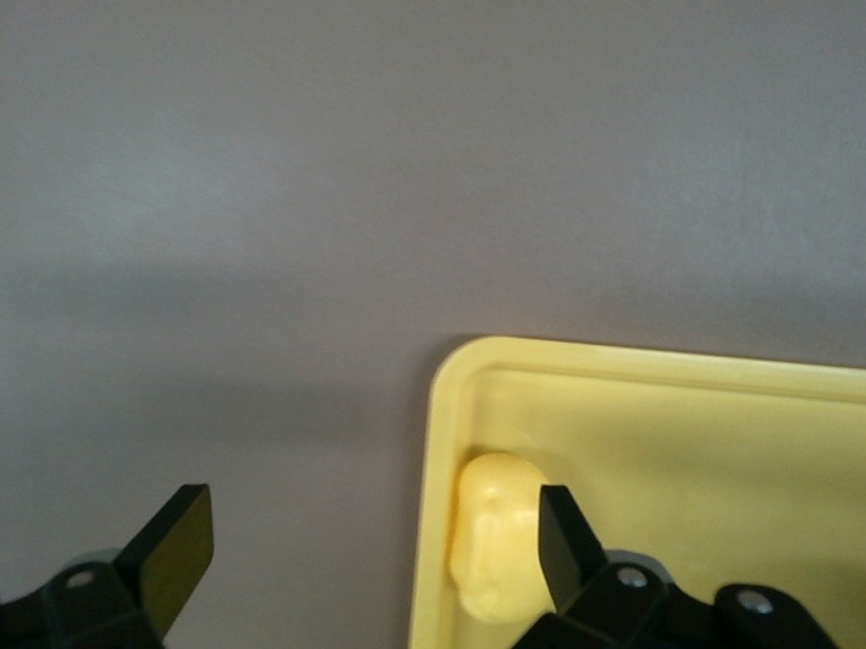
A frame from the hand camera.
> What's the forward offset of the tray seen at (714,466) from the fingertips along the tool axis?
6.2in.
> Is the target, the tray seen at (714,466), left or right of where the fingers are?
Right.
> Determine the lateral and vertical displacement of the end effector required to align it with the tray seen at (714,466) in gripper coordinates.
7.4in right, then 1.7in down.
